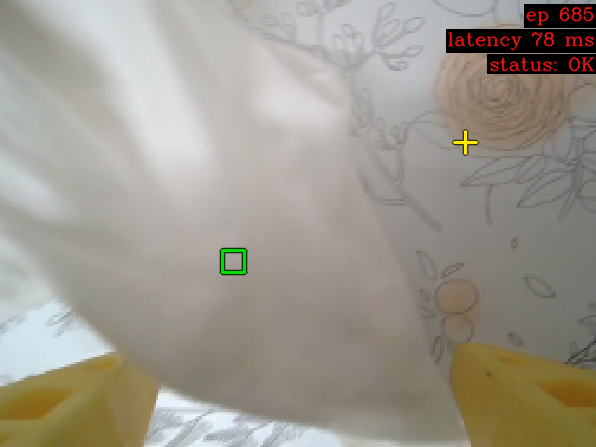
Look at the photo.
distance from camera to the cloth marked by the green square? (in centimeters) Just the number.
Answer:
11.1
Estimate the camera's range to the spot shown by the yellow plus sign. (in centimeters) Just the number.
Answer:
11.1
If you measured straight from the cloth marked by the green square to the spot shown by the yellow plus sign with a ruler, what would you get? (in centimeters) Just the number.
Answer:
8.0
